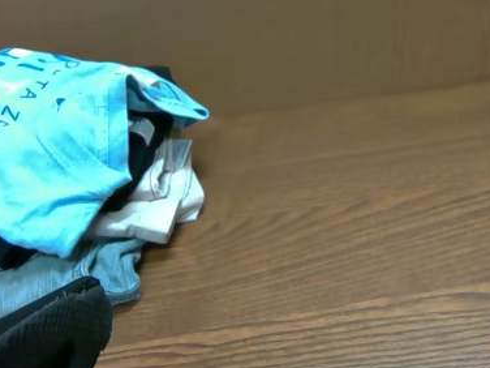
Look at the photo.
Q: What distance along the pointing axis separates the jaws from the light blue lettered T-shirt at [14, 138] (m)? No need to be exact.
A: 0.23 metres
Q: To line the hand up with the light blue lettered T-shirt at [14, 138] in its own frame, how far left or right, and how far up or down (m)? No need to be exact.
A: left by 0.23 metres and down by 0.06 metres
